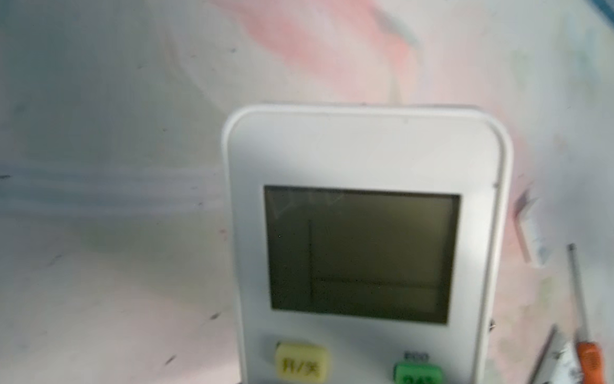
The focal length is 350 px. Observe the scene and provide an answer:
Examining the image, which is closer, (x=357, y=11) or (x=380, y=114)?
(x=380, y=114)

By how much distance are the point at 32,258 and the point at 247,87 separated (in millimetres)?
108

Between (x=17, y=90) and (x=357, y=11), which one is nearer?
(x=17, y=90)

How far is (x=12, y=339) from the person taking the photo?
0.134 m

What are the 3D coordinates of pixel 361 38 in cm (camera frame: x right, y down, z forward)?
(3.7, -9.4, 23.0)

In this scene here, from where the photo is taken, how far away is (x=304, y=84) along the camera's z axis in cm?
20.4

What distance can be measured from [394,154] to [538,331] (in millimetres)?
355

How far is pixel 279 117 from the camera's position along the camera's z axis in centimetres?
6.4

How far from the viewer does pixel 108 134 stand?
15.3 cm

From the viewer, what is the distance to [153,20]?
0.167 m

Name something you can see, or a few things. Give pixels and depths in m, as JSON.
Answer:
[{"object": "held remote", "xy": [367, 285], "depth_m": 0.070}]

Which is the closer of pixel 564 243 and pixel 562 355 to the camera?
pixel 562 355

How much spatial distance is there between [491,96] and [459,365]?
301mm

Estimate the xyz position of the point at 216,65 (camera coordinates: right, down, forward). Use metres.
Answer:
(-0.042, -0.057, 0.179)

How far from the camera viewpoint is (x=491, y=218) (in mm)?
61

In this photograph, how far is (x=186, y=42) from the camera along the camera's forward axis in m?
0.173

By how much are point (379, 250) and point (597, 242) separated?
1.671ft

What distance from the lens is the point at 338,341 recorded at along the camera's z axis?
7.4cm
